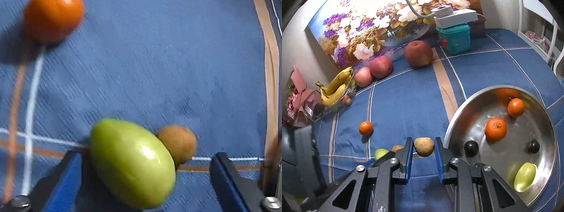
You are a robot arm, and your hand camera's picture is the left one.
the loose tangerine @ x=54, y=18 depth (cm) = 11.6
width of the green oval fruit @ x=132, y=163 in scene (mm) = 36
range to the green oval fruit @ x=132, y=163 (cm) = 10.8
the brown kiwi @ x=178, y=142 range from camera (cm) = 13.6
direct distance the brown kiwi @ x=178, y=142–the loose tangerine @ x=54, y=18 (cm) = 9.9
